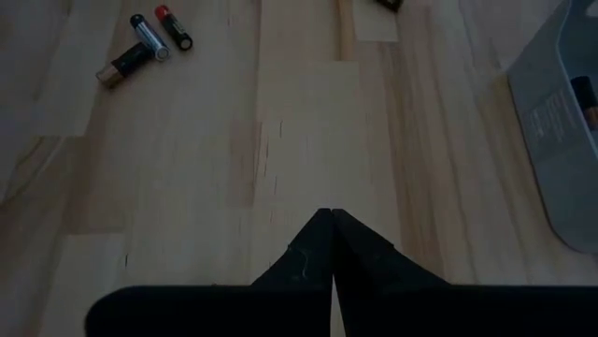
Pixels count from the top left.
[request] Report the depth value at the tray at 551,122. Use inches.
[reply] Roughly 8.9 in.
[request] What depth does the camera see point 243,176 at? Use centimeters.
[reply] 23.7 cm or so.
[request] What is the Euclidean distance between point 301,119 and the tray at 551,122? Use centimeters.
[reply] 19.1 cm or so.
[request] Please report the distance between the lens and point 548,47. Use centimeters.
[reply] About 23.2 cm from the camera.
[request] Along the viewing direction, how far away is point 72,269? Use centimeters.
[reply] 20.7 cm, roughly.
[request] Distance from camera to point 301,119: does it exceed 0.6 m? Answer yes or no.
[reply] no
